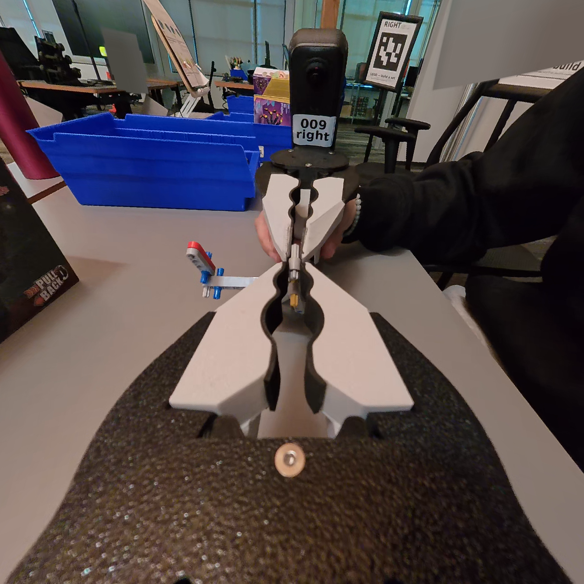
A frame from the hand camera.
Prompt: Does the grey stub at x=294, y=255 or the grey table at x=126, y=331 sit farther from the camera?
A. the grey table
B. the grey stub
Response: A. the grey table

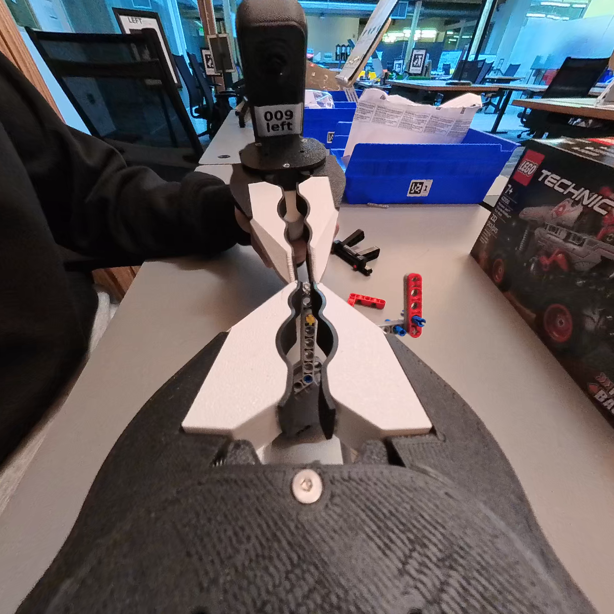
Prompt: Does the lego box at x=548, y=265 or the spot at pixel x=38, y=542 sit farther from the camera?
A. the spot at pixel x=38, y=542
B. the lego box at x=548, y=265
Response: B. the lego box at x=548, y=265

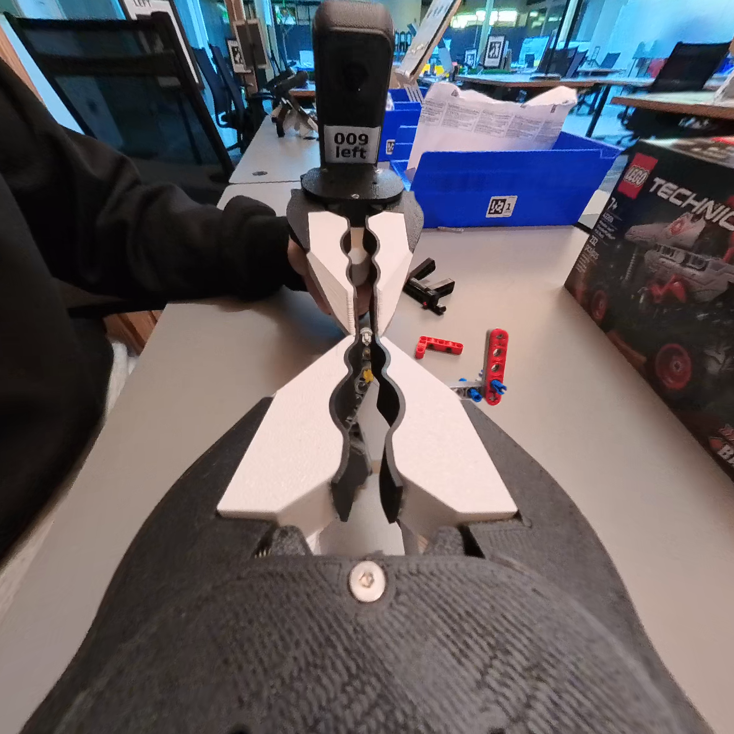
Prompt: Does the spot at pixel x=488, y=492 or the spot at pixel x=415, y=85 sit farther from the camera?
A. the spot at pixel x=415, y=85
B. the spot at pixel x=488, y=492
Response: A. the spot at pixel x=415, y=85

